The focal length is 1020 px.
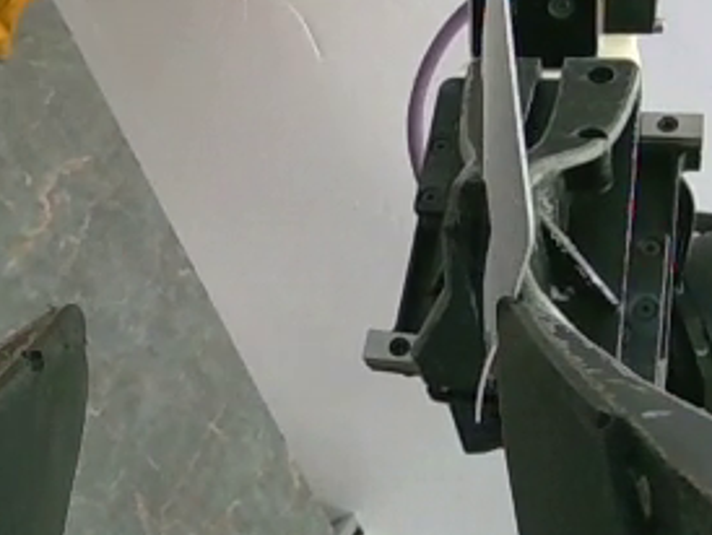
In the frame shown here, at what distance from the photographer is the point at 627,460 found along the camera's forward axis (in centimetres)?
9.5

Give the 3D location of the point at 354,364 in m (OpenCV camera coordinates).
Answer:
(-0.002, 0.078, 0.837)

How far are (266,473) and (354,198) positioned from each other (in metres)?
0.226

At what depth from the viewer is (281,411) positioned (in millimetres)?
849

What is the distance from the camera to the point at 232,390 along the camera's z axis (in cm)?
76.2

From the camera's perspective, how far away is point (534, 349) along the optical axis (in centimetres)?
13.0

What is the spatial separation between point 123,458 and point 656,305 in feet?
1.267

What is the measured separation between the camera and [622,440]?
98mm

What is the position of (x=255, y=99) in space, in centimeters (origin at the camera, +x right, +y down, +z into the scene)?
(-8.2, -13.7, 82.0)

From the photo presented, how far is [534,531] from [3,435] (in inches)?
2.60

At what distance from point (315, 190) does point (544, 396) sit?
0.703m

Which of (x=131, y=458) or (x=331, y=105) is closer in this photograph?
(x=131, y=458)

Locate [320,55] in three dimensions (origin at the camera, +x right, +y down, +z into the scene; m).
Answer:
(-0.029, -0.170, 0.808)

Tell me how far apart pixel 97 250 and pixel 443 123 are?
41.2 centimetres

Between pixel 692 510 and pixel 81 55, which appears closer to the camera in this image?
pixel 692 510

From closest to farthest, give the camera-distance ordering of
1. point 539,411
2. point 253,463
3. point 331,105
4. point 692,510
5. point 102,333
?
point 692,510
point 539,411
point 102,333
point 253,463
point 331,105

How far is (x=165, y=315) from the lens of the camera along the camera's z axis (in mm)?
719

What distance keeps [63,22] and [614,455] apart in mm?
792

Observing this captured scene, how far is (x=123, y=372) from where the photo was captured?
2.045 feet

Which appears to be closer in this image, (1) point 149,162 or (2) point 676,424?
(2) point 676,424

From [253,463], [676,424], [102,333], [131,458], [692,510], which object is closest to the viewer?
[692,510]

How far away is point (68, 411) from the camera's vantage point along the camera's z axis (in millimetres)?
135

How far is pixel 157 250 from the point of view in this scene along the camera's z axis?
0.763 meters
